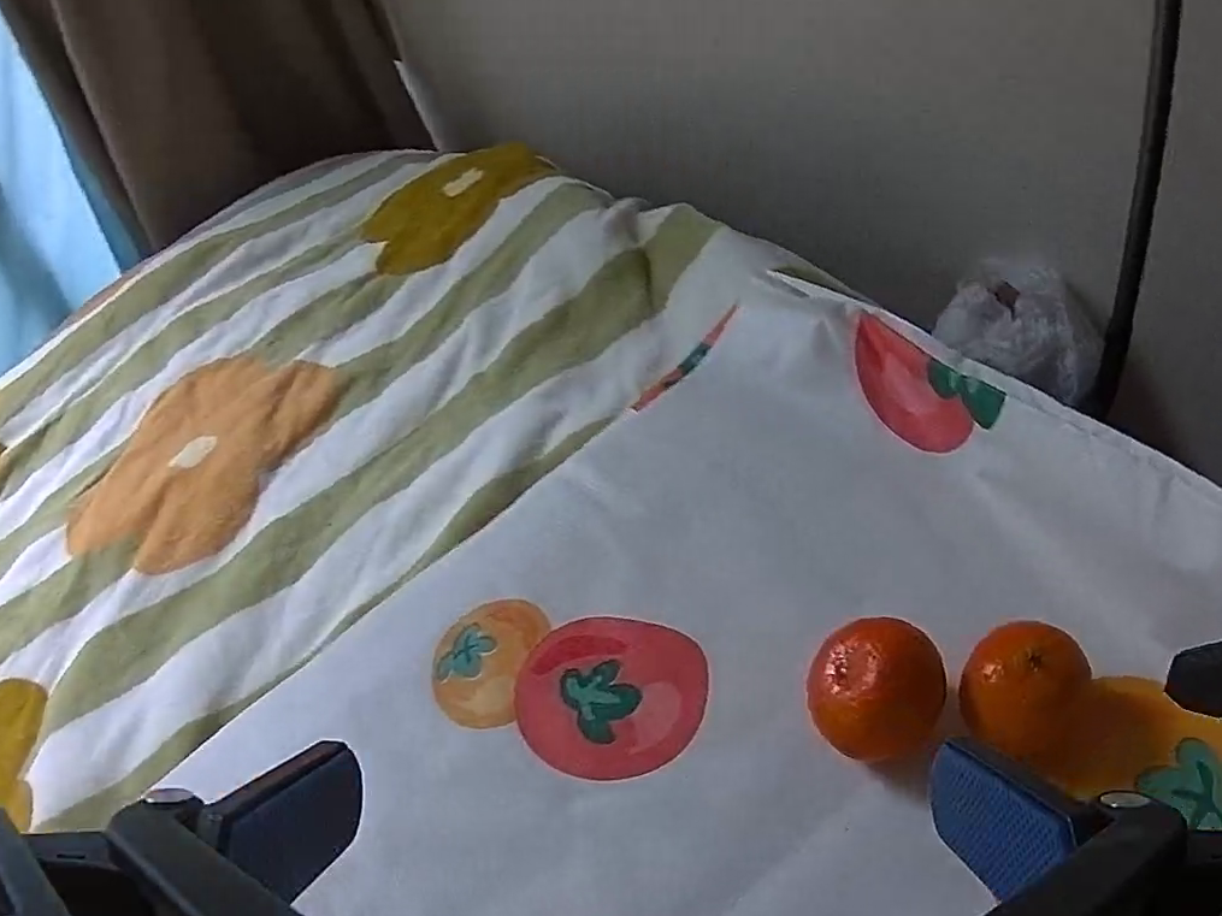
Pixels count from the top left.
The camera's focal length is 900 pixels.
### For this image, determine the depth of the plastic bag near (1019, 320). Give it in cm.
~75 centimetres

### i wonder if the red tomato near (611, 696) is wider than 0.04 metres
yes

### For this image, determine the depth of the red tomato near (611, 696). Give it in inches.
~11 inches

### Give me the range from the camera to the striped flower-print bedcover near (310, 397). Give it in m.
~0.75 metres

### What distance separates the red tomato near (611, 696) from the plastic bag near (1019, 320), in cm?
~64 centimetres

